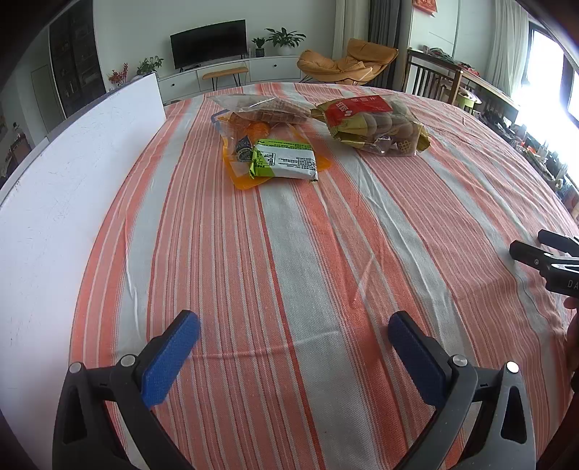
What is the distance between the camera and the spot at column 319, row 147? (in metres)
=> 0.211 m
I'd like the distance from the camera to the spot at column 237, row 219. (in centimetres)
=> 15.2 cm
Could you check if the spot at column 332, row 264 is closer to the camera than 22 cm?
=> Yes
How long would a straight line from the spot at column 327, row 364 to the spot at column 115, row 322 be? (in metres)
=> 0.130 m
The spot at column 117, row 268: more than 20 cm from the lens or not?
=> No
